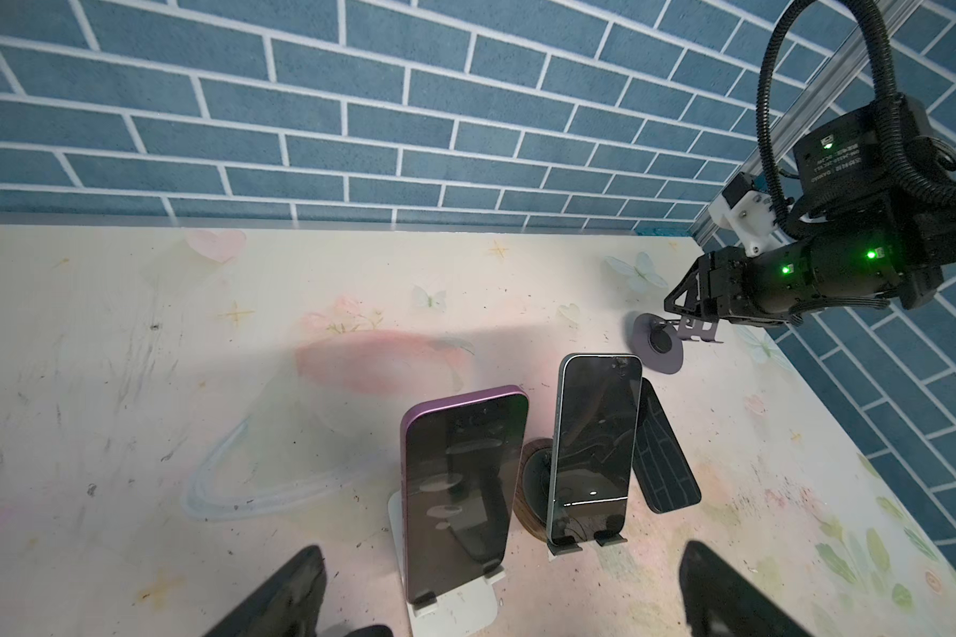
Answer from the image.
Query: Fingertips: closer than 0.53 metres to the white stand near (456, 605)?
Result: yes
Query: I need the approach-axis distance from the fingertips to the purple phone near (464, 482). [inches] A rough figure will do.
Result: Still 3 inches.
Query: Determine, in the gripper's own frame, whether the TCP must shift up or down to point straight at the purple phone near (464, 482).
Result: Move the gripper down.
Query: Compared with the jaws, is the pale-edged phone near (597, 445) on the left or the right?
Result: Pretty sure it's right.
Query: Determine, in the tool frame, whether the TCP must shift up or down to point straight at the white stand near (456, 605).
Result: Move the gripper down.
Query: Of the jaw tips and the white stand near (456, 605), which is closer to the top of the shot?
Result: The jaw tips are closer to the top edge than the white stand near (456, 605).
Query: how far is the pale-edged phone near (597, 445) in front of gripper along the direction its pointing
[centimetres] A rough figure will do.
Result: 15 centimetres more.
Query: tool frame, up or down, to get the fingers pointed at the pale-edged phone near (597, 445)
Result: It's down in the gripper's frame.
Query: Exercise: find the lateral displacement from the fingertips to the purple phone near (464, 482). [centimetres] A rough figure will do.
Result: For the purple phone near (464, 482): 2 centimetres left.
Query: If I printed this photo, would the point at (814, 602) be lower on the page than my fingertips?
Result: Yes.
